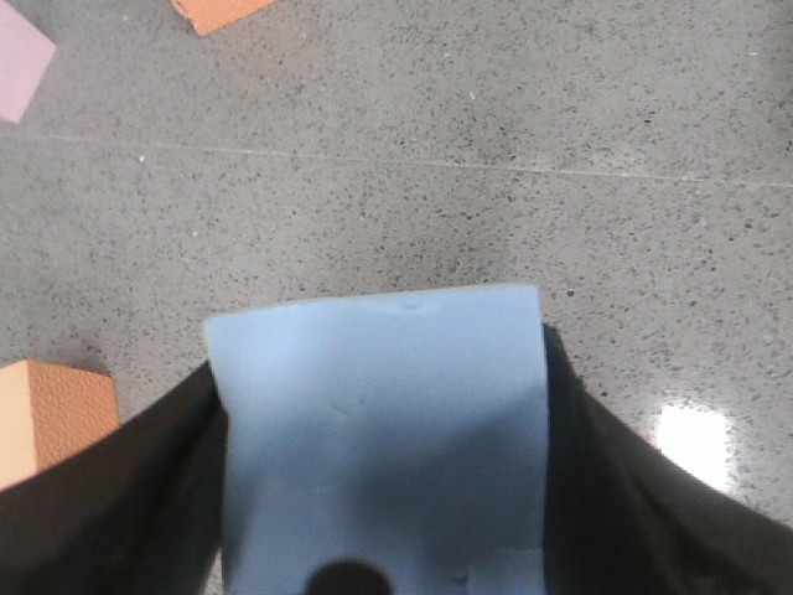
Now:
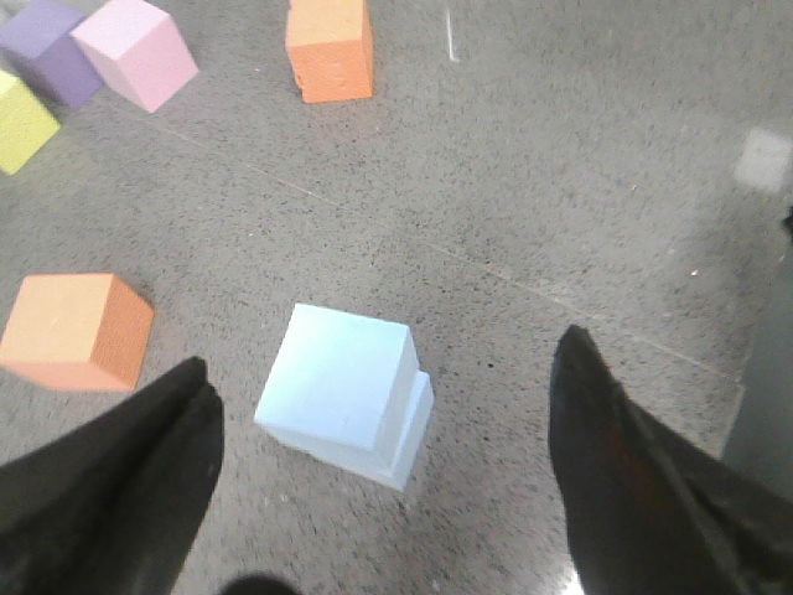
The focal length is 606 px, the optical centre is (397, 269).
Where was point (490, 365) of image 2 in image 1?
[569, 293]
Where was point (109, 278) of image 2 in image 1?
[24, 367]
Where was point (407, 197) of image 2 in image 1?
[375, 112]
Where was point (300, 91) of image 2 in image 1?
[189, 22]
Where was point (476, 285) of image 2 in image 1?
[509, 194]
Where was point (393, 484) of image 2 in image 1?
hidden
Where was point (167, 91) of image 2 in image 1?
[24, 88]
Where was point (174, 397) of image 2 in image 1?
on the gripper
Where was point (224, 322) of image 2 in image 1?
[205, 358]
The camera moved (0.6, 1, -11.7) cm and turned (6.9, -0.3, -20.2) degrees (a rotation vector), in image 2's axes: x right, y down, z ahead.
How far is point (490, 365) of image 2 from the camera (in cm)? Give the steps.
Match in image 1: (569, 293)
Lens distortion: small
Without the rotation = (569, 293) rotated by (-6.9, 0.3, 20.2) degrees = (543, 425)
Disparity in y = 425 - 365 = 60 px
Pixels from centre = 425 - 269 = 156 px
Depth = (focal length * move down - pixels from centre * move ahead) / disparity = (606 * 1 - 156 * (-11.7)) / 60 = (606 - (-1825.2)) / 60 = 2431.2 / 60 = 40.5 cm
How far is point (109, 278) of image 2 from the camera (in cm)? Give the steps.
Match in image 1: (24, 367)
Lens distortion: small
Without the rotation = (24, 367) rotated by (-6.9, 0.3, 20.2) degrees = (0, 304)
Disparity in x = 0 - 109 = -109 px
Pixels from centre = 0 - 397 = -397 px
Depth = (focal length * move right - pixels from centre * move ahead) / disparity = (606 * 0.6 - (-397) * (-11.7)) / (-109) = (363.6 - 4644.9) / (-109) = -4281.3 / (-109) = 39.3 cm
